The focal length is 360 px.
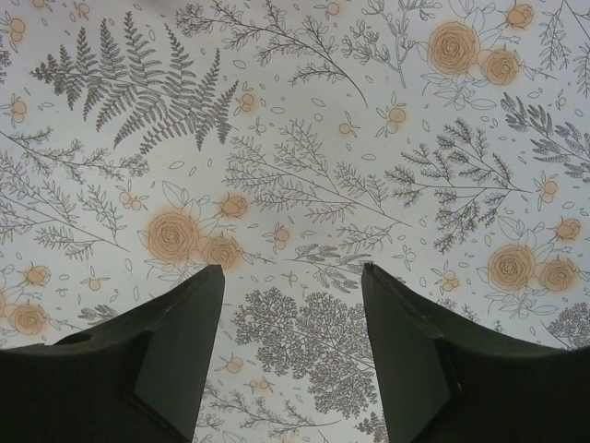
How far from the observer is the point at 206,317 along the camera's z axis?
0.399 feet

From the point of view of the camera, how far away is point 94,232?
11.49 inches

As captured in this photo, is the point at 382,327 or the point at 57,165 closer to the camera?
the point at 382,327

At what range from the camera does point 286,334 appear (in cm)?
30.5

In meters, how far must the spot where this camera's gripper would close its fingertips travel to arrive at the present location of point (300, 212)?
0.15

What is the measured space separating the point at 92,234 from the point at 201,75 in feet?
0.51

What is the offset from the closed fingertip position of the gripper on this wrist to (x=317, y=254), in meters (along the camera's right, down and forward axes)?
(0.020, 0.004, 0.147)

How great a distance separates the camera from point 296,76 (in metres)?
0.28

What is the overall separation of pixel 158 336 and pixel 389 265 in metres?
0.24

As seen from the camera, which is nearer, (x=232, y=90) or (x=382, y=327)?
(x=382, y=327)

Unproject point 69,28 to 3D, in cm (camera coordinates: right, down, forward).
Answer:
(-17.2, -15.0, 27.2)

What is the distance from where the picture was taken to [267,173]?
288 mm

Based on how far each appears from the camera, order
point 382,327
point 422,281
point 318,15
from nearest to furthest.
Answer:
point 382,327 → point 318,15 → point 422,281

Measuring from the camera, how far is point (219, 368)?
0.31 m

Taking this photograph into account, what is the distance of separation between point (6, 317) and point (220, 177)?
21.6 centimetres

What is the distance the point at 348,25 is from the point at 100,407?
0.29 meters

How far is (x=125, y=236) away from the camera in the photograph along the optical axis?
0.29 meters

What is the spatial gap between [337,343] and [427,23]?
26.5 centimetres

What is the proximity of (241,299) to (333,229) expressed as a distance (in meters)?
0.10

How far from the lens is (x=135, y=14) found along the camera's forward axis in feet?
0.89

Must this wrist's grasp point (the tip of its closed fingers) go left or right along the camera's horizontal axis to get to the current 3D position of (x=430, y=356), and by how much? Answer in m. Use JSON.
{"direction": "right", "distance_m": 0.030}

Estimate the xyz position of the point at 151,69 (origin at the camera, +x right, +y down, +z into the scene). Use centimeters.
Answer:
(-11.1, -12.0, 27.7)

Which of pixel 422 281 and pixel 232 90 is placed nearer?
pixel 232 90

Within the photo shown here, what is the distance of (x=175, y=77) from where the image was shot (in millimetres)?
278

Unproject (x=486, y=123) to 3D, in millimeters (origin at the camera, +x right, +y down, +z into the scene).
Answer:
(151, -81, 285)

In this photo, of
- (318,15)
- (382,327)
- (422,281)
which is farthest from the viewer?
(422,281)

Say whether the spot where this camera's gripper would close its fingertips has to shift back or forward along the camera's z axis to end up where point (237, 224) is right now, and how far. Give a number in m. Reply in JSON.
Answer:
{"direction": "forward", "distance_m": 0.143}
